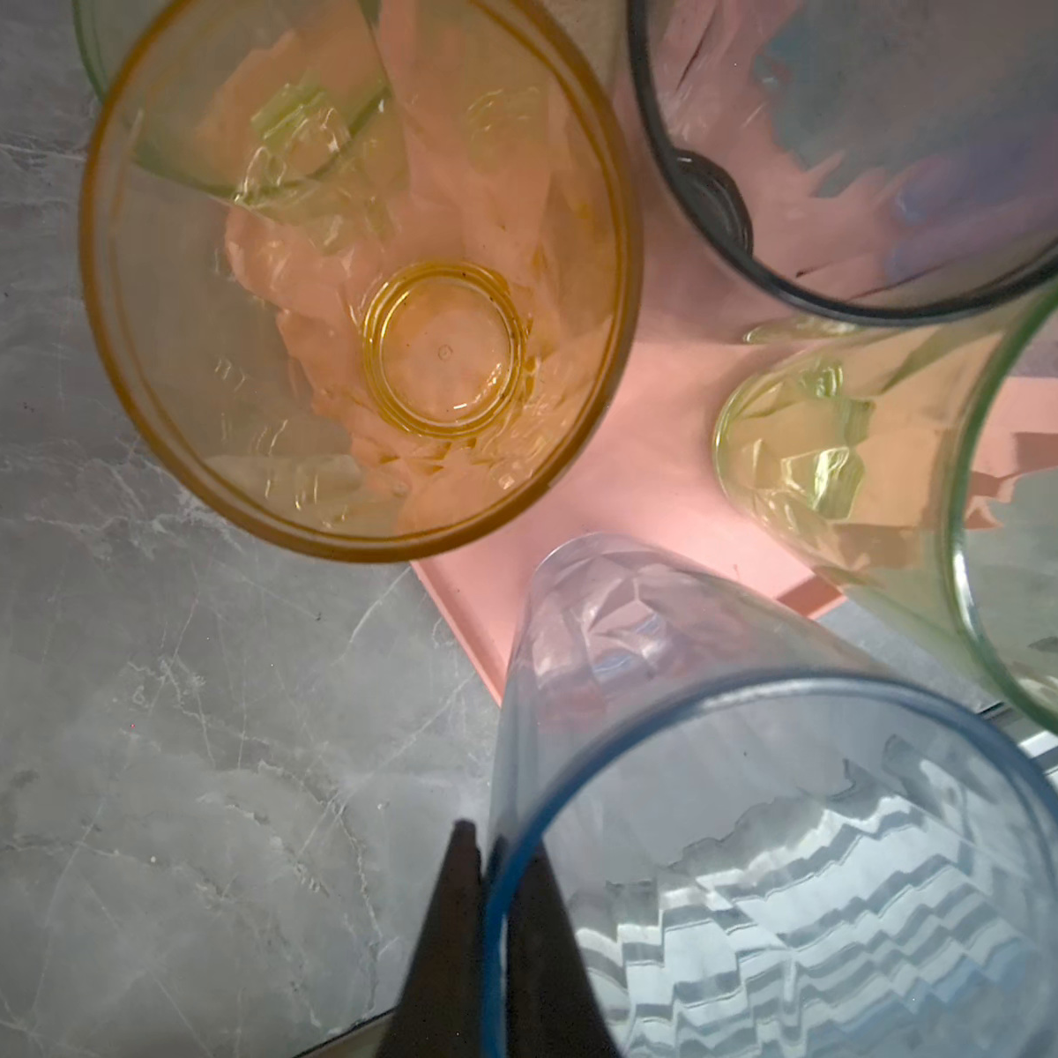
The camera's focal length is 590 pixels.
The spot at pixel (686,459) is 0.0 cm above the countertop.
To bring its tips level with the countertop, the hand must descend 14.9 cm.
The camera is 23.5 cm above the countertop.
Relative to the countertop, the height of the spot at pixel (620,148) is 14.3 cm.
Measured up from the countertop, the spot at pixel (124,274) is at 14.1 cm.
